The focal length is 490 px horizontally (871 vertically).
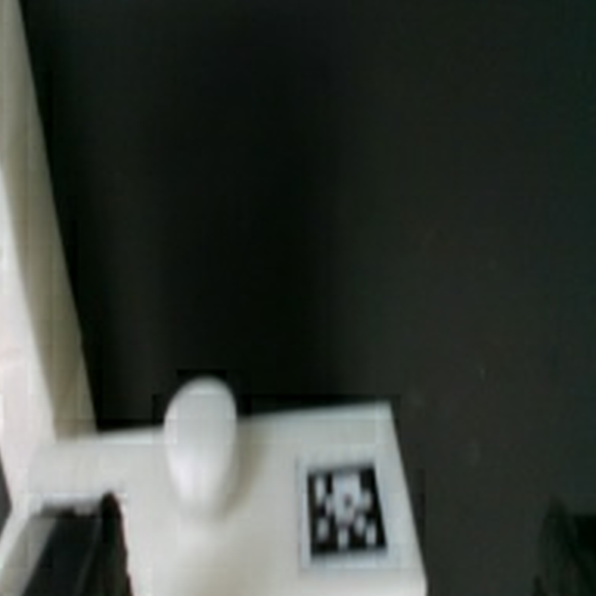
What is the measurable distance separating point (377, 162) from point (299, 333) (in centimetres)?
5.0

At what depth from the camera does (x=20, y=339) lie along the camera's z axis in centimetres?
16.0

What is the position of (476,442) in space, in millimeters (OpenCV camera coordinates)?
(80, 37, 220)

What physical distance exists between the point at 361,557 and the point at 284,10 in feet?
0.340

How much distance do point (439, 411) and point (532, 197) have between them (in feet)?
0.207

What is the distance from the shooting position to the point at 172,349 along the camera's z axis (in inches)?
7.86

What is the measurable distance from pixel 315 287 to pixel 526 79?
0.089m

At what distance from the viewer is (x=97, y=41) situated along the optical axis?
0.552ft

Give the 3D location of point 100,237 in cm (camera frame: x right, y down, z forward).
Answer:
(-7.4, -1.3, 18.6)

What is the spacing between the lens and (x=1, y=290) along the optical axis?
0.156m

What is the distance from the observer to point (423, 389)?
21.1 centimetres

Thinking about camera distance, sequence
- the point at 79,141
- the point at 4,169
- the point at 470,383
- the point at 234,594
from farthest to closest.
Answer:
1. the point at 470,383
2. the point at 79,141
3. the point at 4,169
4. the point at 234,594

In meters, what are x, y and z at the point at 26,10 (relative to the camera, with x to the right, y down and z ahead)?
(-0.090, -0.054, 0.164)

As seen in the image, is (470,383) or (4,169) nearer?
(4,169)

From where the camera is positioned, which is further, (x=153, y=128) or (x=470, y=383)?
(x=470, y=383)

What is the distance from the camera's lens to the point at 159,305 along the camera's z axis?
19.5 cm

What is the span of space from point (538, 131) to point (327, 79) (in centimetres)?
8.1

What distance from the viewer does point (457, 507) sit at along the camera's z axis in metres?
0.229

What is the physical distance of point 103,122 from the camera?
17.5 centimetres

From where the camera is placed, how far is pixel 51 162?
178 millimetres

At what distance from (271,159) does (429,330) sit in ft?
0.255

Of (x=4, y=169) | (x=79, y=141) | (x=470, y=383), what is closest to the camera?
(x=4, y=169)
